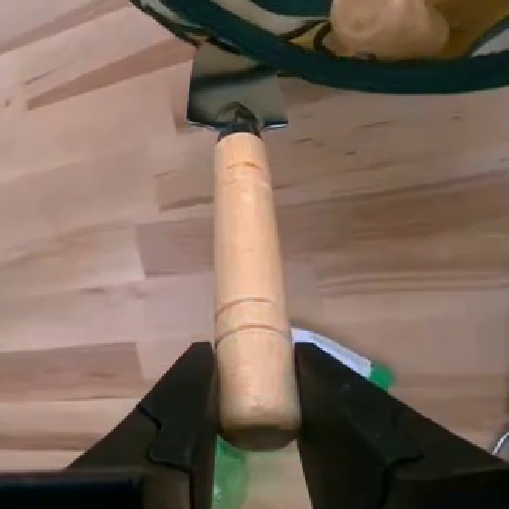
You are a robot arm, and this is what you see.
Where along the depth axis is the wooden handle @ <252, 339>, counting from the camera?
9.8 cm
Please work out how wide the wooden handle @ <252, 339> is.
1.5 cm
